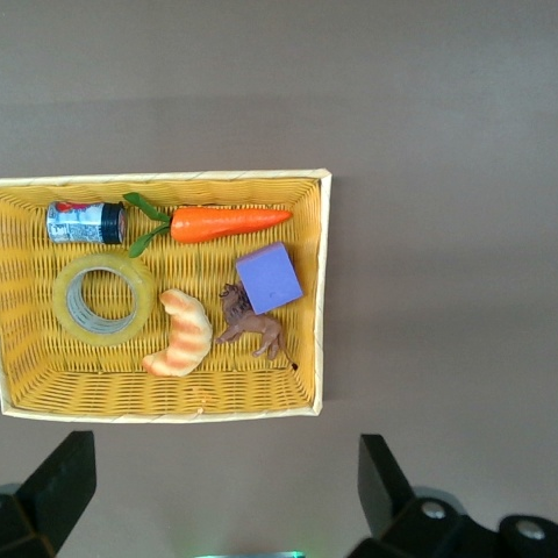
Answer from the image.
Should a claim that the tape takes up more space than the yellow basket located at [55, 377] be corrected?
Yes
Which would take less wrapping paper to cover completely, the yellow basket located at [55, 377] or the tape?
The tape
